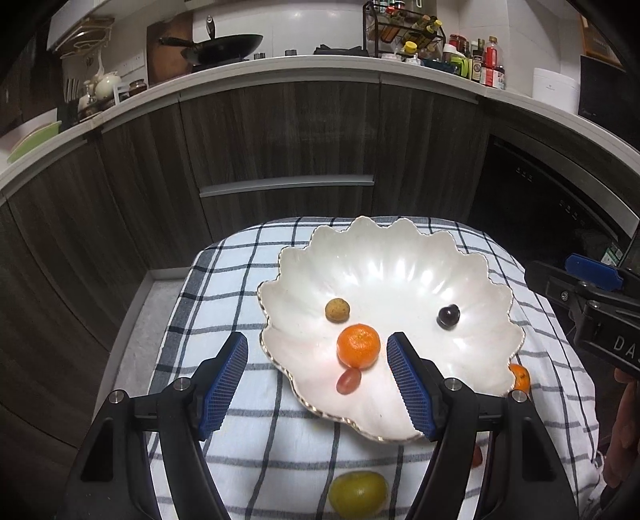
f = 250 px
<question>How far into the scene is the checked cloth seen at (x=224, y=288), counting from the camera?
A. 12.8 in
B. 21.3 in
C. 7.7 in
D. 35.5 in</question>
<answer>A. 12.8 in</answer>
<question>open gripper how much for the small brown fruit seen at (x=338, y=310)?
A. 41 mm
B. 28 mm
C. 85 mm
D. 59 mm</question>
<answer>B. 28 mm</answer>
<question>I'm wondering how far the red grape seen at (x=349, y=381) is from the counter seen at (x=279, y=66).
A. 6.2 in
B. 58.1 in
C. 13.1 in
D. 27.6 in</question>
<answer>D. 27.6 in</answer>
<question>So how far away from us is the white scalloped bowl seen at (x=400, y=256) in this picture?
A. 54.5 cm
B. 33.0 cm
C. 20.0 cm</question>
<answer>B. 33.0 cm</answer>
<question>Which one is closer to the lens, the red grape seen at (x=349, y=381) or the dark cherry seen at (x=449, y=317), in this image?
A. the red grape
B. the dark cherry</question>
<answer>A. the red grape</answer>
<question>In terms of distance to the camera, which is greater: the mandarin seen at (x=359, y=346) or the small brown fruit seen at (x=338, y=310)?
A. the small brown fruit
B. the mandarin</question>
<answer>A. the small brown fruit</answer>
